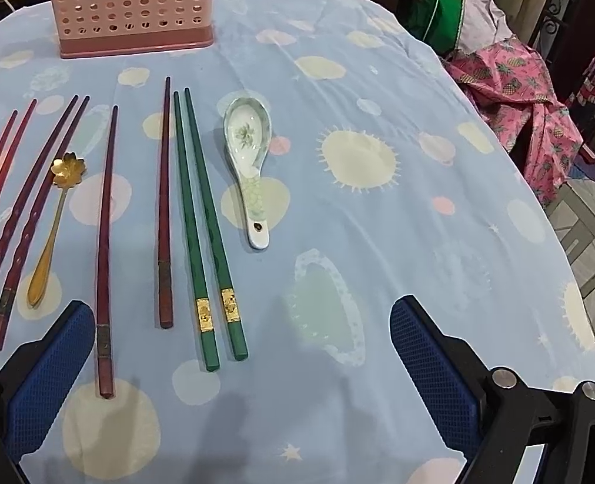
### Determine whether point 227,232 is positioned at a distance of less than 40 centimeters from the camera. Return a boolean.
True

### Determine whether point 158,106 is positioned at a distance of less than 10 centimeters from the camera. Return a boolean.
False

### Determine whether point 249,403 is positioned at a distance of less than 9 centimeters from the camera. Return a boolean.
False

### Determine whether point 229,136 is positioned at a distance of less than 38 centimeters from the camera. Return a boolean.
True

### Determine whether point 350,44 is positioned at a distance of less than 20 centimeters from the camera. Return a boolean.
False

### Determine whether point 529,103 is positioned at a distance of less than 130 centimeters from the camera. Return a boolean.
True

